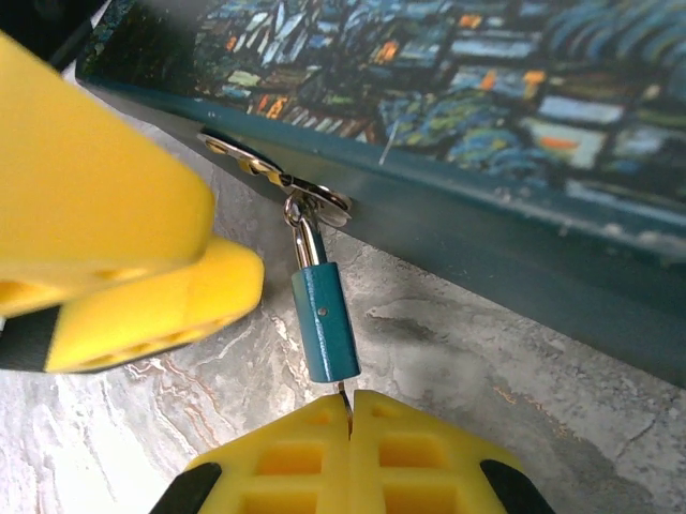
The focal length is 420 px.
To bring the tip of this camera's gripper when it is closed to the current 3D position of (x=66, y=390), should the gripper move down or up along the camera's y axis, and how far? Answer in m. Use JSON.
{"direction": "down", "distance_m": 0.030}

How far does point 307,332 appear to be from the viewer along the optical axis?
0.091 meters

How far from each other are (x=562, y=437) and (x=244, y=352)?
10.1 cm

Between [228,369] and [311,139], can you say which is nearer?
[311,139]

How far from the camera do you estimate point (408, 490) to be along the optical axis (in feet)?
0.192

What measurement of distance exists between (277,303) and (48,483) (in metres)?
0.141

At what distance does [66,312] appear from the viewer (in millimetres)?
112

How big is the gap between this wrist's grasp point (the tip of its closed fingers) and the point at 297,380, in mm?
42

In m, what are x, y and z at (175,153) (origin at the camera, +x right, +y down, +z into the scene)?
(-0.092, -0.057, 0.227)

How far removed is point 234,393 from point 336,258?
59 millimetres

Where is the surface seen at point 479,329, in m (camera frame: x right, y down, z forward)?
(0.035, 0.018, 0.107)

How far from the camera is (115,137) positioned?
62 millimetres

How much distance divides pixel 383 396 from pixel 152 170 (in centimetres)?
6.2

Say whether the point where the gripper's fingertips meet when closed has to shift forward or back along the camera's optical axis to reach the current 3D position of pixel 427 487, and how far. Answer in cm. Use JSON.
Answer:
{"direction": "back", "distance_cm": 3.5}

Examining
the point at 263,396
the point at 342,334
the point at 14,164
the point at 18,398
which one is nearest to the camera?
the point at 14,164

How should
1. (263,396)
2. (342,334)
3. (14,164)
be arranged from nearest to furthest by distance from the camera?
1. (14,164)
2. (342,334)
3. (263,396)

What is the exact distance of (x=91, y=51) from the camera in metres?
0.120

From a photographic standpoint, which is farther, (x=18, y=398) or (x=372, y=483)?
(x=18, y=398)

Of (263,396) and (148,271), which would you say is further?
(263,396)

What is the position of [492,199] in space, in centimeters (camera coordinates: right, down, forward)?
(1.7, -0.7, 4.8)

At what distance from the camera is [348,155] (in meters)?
0.060

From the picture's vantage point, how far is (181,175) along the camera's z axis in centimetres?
7.0

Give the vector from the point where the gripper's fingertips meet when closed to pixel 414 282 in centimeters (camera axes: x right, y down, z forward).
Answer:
(1.9, -2.8, 2.9)

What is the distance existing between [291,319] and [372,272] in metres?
0.033

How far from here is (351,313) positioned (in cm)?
13.0

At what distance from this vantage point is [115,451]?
0.168 m

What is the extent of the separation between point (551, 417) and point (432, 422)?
0.113 ft
